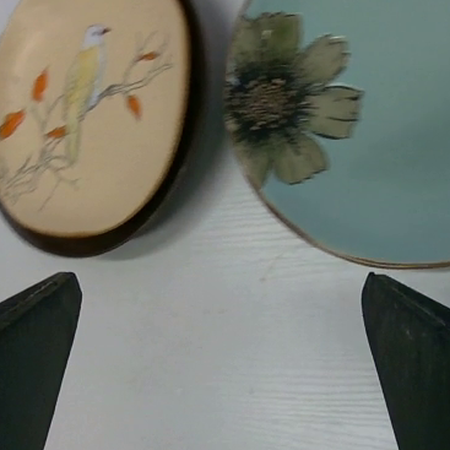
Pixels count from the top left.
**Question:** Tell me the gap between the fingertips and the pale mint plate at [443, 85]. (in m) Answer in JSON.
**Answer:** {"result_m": 0.159}

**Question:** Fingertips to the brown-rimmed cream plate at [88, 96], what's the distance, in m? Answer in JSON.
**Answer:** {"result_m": 0.245}

